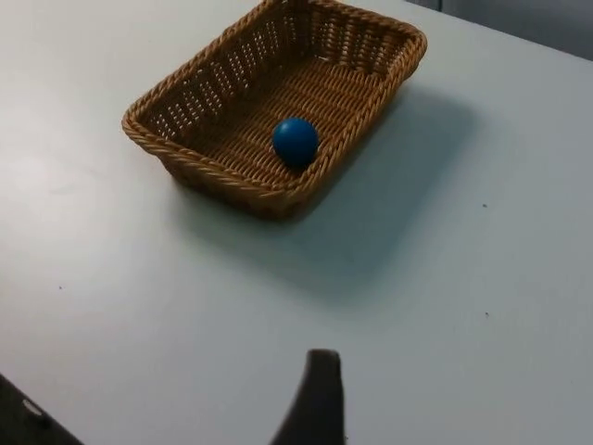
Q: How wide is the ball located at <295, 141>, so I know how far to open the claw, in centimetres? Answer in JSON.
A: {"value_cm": 4.4}
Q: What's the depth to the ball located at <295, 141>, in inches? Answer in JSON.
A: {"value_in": 21.1}
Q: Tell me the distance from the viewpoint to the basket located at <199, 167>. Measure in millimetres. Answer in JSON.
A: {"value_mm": 482}
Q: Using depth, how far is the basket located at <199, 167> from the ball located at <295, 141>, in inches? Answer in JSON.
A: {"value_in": 4.0}
